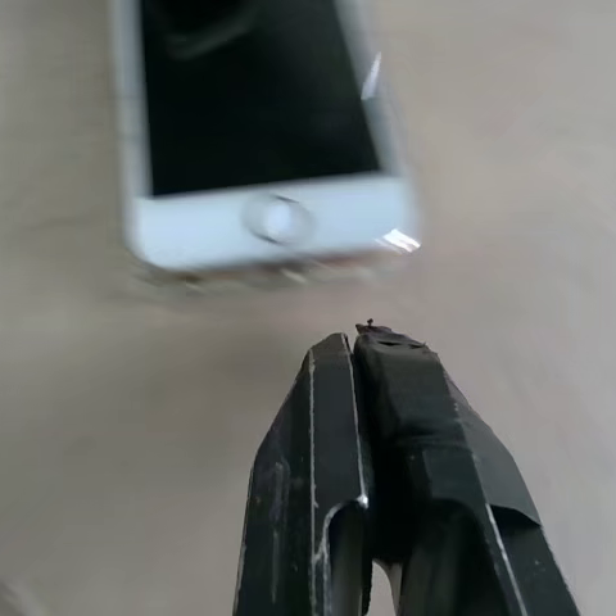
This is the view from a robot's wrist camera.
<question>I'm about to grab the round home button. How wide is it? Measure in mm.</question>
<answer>13</answer>
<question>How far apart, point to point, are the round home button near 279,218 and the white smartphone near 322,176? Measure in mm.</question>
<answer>14</answer>
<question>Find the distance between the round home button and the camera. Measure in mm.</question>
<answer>105</answer>
